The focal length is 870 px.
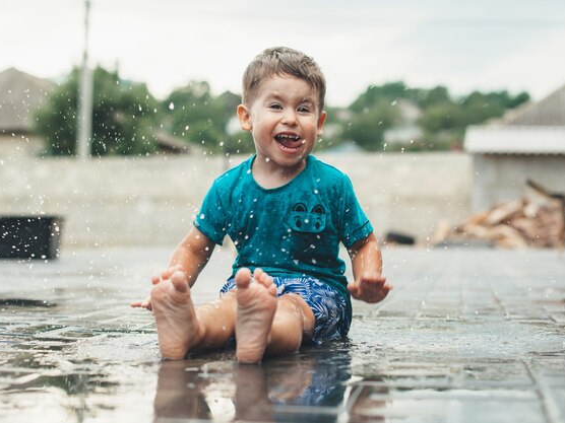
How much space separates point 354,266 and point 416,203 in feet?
61.2

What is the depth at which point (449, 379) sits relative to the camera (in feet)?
7.56

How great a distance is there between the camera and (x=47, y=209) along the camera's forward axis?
22.5 meters

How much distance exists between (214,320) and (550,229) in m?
18.8

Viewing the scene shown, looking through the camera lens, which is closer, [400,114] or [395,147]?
[395,147]

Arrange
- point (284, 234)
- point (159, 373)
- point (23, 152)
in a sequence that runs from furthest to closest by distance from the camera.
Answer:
point (23, 152) > point (284, 234) > point (159, 373)

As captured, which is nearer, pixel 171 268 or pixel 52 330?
pixel 171 268

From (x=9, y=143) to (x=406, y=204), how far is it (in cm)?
2277

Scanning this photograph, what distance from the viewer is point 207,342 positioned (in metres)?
2.75

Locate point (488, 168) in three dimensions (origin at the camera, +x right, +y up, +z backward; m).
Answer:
(5.28, 1.10, -22.42)

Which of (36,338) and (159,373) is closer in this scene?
(159,373)

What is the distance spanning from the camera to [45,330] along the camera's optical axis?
139 inches

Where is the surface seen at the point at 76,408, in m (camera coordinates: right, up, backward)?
(-0.45, -0.44, -1.92)

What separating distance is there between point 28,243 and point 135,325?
8.59m

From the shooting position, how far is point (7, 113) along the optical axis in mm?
41563

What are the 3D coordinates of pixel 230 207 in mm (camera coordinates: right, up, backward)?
(-191, 15, -3183)

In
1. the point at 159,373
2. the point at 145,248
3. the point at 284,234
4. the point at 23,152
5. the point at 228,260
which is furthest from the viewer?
the point at 23,152

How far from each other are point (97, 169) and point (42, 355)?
20466mm

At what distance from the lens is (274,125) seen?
3074 millimetres

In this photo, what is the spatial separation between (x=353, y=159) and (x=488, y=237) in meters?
3.85

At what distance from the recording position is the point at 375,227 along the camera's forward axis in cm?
2121

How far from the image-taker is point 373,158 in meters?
21.7

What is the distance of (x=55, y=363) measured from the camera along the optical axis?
2.58 meters
